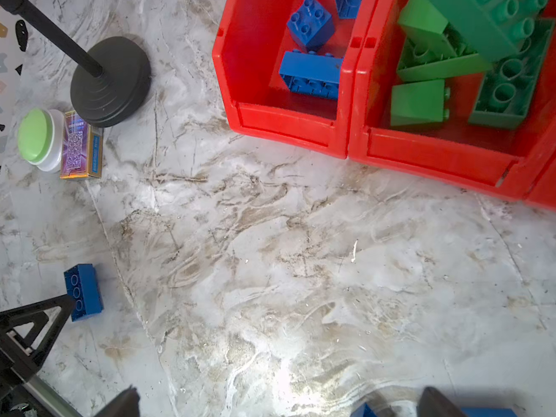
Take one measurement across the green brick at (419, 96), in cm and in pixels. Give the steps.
Physical size ≈ 3.0 cm
Edges: (418, 82), (421, 123)
Apparent size = √((421 − 418)² + (123 − 82)²) = 41 px
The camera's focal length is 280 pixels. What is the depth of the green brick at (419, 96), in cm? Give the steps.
Distance = focal length × physical size / apparent size = 280 × 3.0 / 41 = 20.5 cm
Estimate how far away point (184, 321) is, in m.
0.325
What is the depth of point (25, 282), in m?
0.451
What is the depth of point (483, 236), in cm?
21.9
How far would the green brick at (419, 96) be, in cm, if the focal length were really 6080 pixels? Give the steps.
Distance = focal length × physical size / apparent size = 6080 × 3.0 / 41 = 444.9 cm
